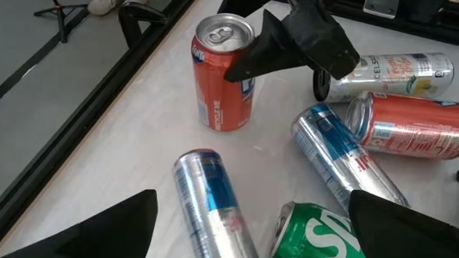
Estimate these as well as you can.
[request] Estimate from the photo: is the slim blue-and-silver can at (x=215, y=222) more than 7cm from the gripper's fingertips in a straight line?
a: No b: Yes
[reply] b
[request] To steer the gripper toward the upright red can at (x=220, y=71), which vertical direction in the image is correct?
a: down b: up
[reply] b
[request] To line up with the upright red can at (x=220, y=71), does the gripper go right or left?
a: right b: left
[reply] b
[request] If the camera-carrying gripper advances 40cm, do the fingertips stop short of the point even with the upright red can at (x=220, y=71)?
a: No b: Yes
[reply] a
